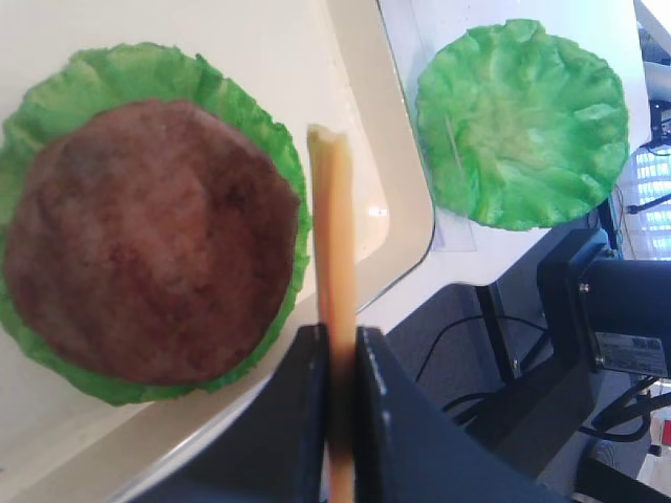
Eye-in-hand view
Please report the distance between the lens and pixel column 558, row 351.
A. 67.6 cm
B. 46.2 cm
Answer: B
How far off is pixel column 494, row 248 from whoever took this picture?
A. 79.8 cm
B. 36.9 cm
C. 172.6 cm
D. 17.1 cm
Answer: B
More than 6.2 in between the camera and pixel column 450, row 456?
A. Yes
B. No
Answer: B
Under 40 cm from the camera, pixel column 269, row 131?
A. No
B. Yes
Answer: B
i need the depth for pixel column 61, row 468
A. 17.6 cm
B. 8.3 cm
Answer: A
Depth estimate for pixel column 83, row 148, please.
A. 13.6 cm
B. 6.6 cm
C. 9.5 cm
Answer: A
